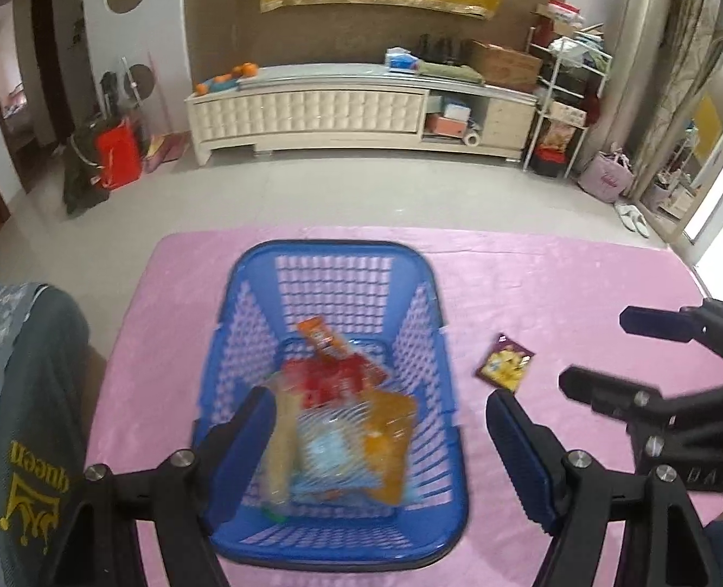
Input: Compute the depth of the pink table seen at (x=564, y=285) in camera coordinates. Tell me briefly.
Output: Maybe 45.5 cm.
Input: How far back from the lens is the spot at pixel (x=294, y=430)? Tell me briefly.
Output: Around 24.6 cm.
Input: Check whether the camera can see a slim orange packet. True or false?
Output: true
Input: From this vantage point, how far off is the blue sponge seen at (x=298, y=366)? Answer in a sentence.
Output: The camera can't see the blue sponge from here.
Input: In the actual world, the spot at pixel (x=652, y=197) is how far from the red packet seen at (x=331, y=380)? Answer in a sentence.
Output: I'd say 231.2 cm.
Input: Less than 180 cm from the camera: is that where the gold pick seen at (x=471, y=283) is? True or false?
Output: There isn't a gold pick in this view.
